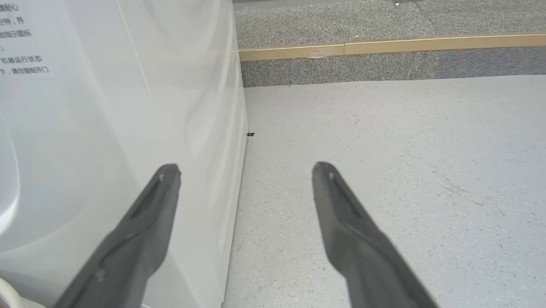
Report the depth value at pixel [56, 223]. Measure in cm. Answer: 27.3 centimetres.
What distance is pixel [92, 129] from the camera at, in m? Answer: 0.196 metres.
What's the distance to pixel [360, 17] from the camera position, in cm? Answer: 93.4 centimetres.
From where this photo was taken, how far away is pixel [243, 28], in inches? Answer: 36.7 inches.
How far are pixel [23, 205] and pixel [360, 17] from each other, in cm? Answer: 91.8 centimetres.
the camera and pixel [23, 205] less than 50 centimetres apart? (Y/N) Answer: Y.
